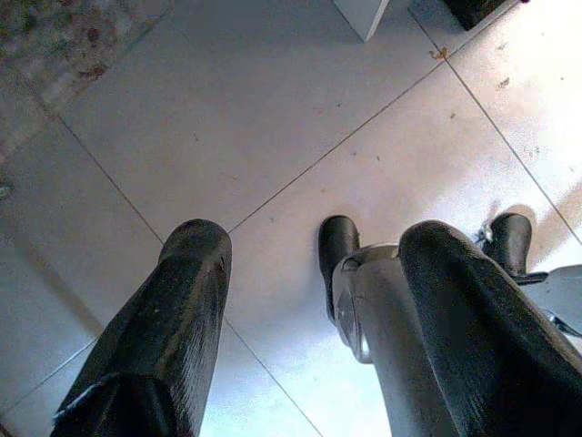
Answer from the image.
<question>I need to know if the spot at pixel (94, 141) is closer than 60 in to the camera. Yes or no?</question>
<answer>Yes.</answer>
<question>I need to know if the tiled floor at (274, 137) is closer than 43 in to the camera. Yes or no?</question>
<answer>Yes.</answer>
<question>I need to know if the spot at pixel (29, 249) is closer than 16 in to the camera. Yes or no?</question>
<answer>No.</answer>
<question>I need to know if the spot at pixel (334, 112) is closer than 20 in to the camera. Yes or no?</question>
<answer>No.</answer>
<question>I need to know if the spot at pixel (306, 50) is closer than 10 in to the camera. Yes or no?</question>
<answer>No.</answer>
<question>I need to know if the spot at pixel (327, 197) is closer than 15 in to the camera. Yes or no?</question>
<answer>No.</answer>
